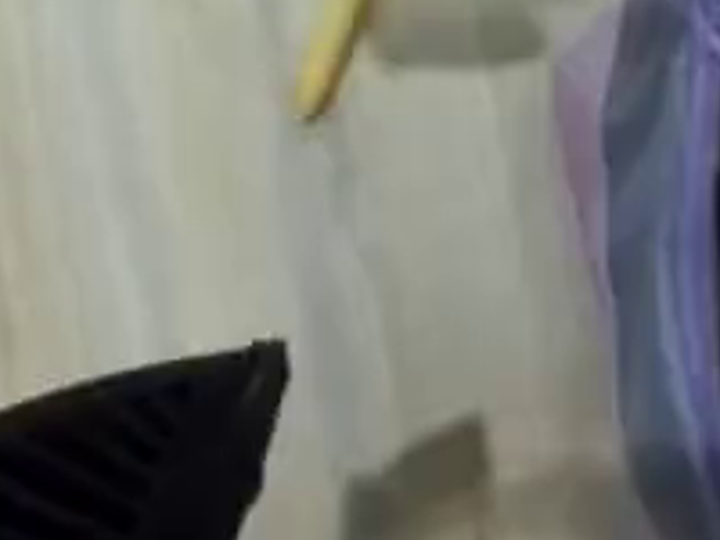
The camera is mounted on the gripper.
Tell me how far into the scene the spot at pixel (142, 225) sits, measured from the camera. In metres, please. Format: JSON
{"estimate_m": 0.411}
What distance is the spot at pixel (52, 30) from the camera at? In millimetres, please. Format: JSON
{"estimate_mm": 422}
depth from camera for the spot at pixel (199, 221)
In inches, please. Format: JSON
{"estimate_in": 16.0}
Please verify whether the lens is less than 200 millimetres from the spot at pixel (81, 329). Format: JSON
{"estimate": false}
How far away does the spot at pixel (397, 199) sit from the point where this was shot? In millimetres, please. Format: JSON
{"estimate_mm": 394}
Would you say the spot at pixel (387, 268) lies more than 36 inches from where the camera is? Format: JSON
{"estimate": false}
